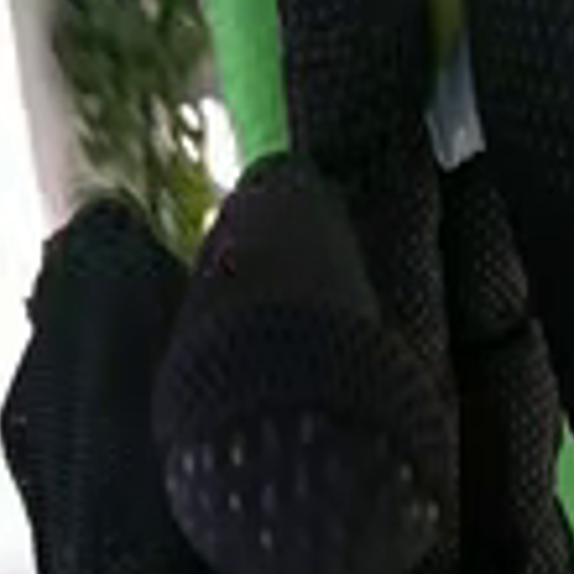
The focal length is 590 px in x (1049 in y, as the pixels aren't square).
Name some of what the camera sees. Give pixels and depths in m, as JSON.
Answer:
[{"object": "leafy plant", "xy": [127, 33], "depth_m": 2.686}]

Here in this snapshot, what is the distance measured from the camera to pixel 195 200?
2.849 metres

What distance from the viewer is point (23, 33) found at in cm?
257.4

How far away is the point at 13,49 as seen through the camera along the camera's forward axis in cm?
256.5

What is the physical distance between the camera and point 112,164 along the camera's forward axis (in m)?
2.850

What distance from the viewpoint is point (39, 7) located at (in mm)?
2634

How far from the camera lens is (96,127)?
2.786m

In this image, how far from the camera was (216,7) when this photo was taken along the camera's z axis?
4.386ft

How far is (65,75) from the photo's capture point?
2.735 m
